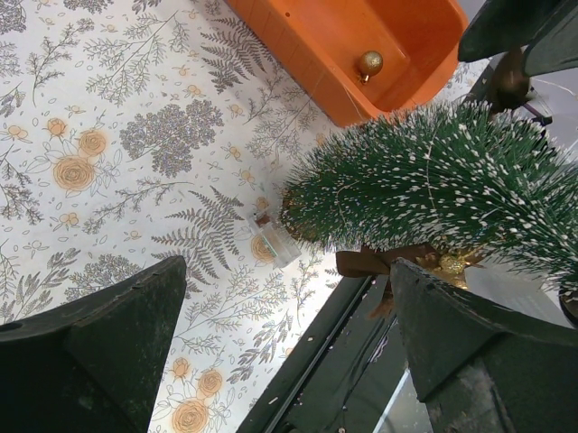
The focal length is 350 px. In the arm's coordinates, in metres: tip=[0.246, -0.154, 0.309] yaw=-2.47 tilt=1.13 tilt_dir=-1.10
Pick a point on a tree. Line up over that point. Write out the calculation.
Tree: pixel (448, 178)
Going straight down, the gripper lands at: (191, 287)
Gap right in the image ~ 0.075 m
Gap up in the image ~ 0.043 m
Image right, in the arm's axes = (cos(yaw), sin(yaw)) = (cos(-2.47), sin(-2.47)) = (-0.783, -0.622)
Image up, in the arm's axes = (-sin(yaw), cos(yaw)) = (0.622, -0.783)
Move = gap right * image right + gap up * image up = 0.075 * (-0.783, -0.622) + 0.043 * (0.622, -0.783) = (-0.032, -0.080) m
Goal = tip + move = (0.246, -0.154) + (-0.032, -0.080) = (0.214, -0.234) m
Length of the move = sqrt((-0.032)**2 + (-0.080)**2) = 0.086 m
Lined up before moving (within 0.02 m)? 0.086 >= 0.02, so no
